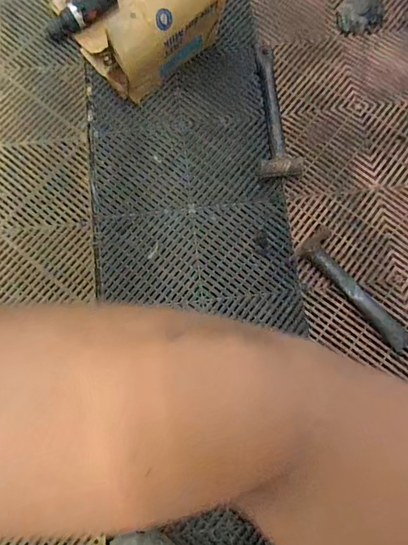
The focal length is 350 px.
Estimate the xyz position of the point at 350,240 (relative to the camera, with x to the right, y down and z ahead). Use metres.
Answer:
(0.302, -0.065, 0.740)

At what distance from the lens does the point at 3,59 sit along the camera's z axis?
810mm

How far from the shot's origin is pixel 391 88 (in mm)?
820

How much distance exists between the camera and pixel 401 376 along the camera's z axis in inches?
26.95

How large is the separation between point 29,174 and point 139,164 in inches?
9.35

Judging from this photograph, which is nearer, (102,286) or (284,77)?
(102,286)

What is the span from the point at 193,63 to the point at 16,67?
407 mm

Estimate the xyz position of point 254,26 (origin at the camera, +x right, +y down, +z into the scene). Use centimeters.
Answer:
(12.0, -59.0, 85.5)

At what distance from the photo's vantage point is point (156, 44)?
677mm

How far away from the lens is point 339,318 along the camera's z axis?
71.1 cm

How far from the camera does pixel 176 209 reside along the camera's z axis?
750 millimetres

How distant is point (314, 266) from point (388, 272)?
0.149 metres

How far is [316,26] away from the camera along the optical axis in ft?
2.794

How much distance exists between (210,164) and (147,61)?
0.756ft

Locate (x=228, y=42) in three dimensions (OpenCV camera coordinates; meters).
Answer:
(0.057, -0.543, 0.842)

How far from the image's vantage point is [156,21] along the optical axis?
655mm

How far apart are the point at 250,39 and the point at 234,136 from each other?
26.2 centimetres

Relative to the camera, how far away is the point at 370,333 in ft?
2.291

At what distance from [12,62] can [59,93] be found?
13.3 centimetres

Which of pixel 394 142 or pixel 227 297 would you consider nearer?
pixel 227 297

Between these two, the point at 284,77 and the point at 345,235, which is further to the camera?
the point at 284,77
